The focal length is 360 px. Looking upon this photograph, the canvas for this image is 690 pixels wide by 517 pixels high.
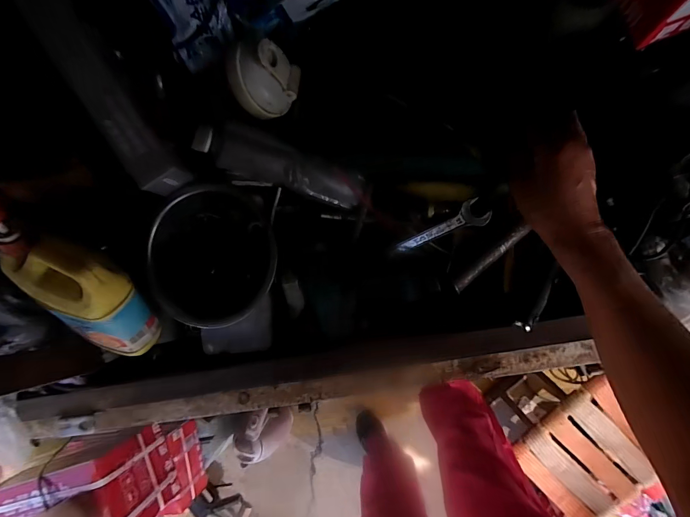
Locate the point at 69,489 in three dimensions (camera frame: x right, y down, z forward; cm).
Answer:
(-55.7, 46.7, 72.8)

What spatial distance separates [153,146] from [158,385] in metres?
0.376

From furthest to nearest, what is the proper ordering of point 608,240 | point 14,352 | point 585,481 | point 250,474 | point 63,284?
point 250,474
point 585,481
point 14,352
point 63,284
point 608,240

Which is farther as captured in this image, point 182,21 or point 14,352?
point 14,352

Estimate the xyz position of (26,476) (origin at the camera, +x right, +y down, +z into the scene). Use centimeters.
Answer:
(-72.8, 49.9, 82.3)

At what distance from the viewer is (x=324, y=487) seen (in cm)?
120.8

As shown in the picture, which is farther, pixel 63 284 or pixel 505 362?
pixel 505 362

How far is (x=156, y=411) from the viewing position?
602 millimetres

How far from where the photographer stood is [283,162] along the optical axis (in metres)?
0.454

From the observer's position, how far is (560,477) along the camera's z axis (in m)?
0.859

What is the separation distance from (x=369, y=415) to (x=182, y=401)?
2.321 feet

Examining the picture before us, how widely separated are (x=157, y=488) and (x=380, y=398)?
62.3 centimetres

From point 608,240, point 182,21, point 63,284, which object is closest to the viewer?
point 608,240

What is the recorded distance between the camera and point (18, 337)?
0.504 meters

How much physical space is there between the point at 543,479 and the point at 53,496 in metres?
1.070

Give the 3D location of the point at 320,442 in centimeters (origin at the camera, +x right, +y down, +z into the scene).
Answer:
(-8.1, 61.4, 120.2)

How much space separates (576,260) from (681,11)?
24.6 centimetres

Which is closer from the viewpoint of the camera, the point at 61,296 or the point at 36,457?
the point at 61,296

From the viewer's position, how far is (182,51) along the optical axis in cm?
47.2

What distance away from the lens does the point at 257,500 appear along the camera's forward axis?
1.236 meters

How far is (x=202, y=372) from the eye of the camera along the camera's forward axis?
589 mm

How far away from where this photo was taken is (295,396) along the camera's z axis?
0.574 meters

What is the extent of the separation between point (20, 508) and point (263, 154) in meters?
0.912
